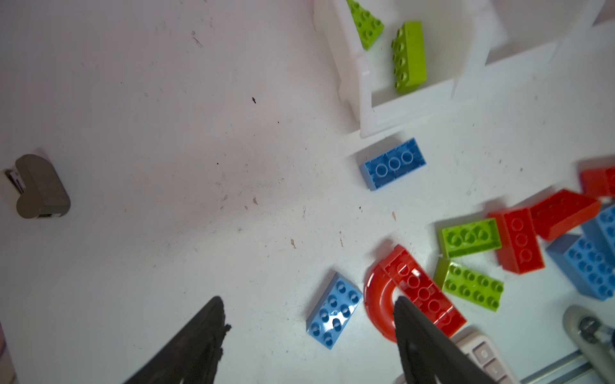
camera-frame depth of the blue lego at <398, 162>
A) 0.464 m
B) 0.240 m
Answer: B
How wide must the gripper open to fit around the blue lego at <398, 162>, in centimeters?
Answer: 3.0 cm
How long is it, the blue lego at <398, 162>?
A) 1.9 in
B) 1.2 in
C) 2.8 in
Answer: C
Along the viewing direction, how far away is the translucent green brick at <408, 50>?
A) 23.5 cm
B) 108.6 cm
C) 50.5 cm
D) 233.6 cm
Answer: A
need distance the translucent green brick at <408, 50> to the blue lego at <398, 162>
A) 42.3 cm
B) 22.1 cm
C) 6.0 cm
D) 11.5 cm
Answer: D
